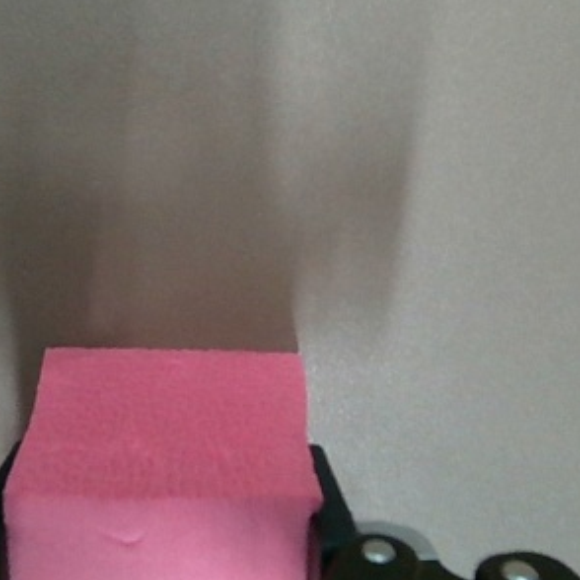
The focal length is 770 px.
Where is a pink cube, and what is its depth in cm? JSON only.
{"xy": [164, 494], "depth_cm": 12.6}
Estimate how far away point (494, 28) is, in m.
0.16
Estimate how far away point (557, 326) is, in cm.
17.8
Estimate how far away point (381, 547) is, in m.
0.12
